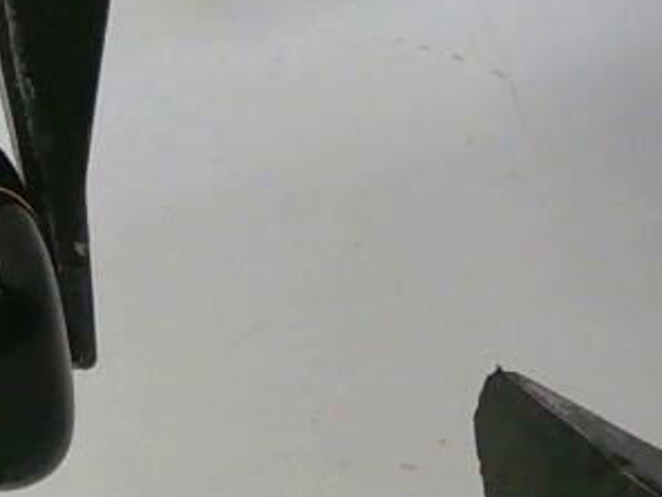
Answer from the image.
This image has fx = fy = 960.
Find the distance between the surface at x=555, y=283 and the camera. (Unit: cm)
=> ~42.3 cm
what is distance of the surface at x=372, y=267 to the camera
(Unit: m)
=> ~0.414 m
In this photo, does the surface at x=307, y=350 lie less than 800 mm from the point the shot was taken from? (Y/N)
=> Y
